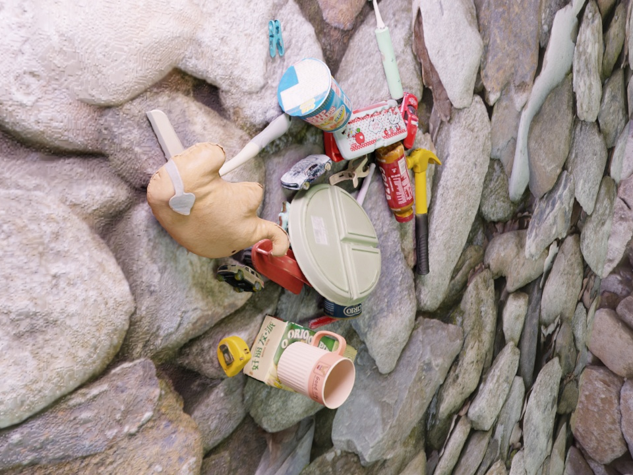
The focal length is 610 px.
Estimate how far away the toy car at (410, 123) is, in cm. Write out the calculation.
Endpoints: (404, 92), (411, 148)
Actual span ~ 11.5 cm
Apparent span = sqrt((411 - 404)**2 + (148 - 92)**2) = 56 px
Depth = focal length * actual span / apparent span = 610 * 11.5 / 56 = 125.3 cm
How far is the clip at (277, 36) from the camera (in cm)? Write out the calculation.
Endpoints: (274, 19), (277, 56)
Actual span ~ 5.8 cm
Apparent span = sqrt((277 - 274)**2 + (56 - 19)**2) = 37 px
Depth = focal length * actual span / apparent span = 610 * 5.8 / 37 = 95.6 cm
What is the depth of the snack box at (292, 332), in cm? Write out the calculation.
Endpoints: (261, 324), (353, 359)
Actual span ~ 18.2 cm
Apparent span = sqrt((353 - 261)**2 + (359 - 324)**2) = 98 px
Depth = focal length * actual span / apparent span = 610 * 18.2 / 98 = 113.3 cm
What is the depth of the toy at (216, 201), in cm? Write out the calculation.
Endpoints: (152, 175), (286, 252)
Actual span ~ 21.9 cm
Apparent span = sqrt((286 - 152)**2 + (252 - 175)**2) = 155 px
Depth = focal length * actual span / apparent span = 610 * 21.9 / 155 = 86.2 cm
